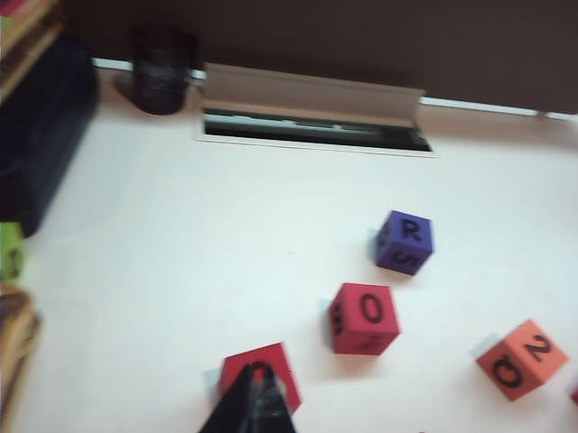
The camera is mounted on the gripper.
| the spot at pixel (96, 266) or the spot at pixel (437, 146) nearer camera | spot at pixel (96, 266) |
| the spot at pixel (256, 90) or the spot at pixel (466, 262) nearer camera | spot at pixel (466, 262) |
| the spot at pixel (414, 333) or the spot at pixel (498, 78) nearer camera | spot at pixel (414, 333) |
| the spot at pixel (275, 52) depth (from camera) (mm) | 635 |
